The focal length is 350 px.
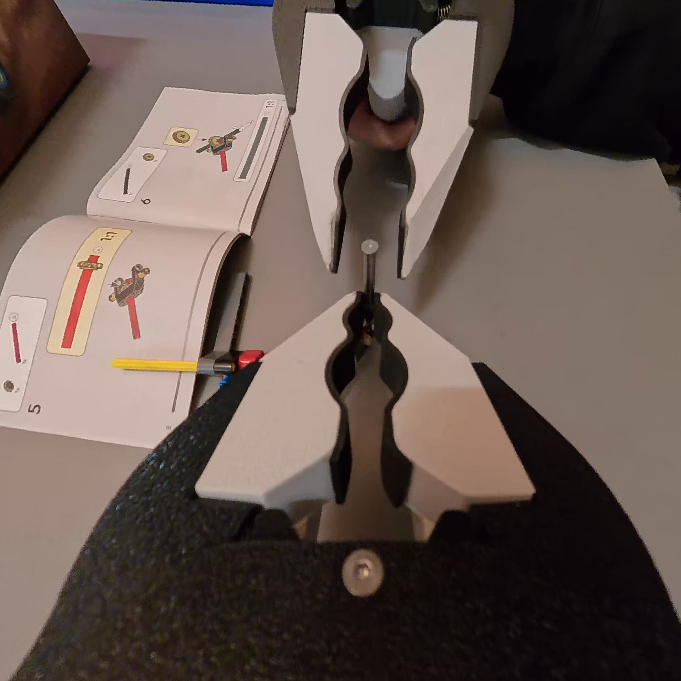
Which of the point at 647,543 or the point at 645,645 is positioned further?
the point at 647,543

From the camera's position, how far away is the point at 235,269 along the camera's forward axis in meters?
0.209

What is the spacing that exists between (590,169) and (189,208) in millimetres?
273

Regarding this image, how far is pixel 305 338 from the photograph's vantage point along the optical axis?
10.8cm

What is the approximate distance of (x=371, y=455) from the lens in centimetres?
16.2

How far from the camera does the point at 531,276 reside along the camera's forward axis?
197 millimetres

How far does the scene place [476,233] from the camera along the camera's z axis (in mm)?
211

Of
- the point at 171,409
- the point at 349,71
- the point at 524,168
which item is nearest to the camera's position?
the point at 349,71

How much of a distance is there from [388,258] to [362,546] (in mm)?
176

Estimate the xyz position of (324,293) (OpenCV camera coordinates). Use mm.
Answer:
(-8, -28, 199)

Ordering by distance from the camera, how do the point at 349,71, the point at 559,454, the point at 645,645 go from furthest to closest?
the point at 349,71 → the point at 559,454 → the point at 645,645

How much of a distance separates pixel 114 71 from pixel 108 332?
0.254 m

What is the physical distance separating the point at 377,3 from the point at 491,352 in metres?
0.165

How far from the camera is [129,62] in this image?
0.298m

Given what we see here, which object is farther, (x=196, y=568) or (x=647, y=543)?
(x=647, y=543)

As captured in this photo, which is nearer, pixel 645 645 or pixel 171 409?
pixel 645 645

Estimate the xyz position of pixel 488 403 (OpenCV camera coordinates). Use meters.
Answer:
(0.036, 0.015, 0.082)

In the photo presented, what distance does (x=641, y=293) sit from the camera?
0.188 m

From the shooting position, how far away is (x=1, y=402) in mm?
178

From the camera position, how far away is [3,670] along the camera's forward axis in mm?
139

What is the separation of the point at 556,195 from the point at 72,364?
0.298m

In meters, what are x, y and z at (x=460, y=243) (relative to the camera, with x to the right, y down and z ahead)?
(0.076, -0.061, 0.209)

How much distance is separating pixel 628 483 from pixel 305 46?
235 mm
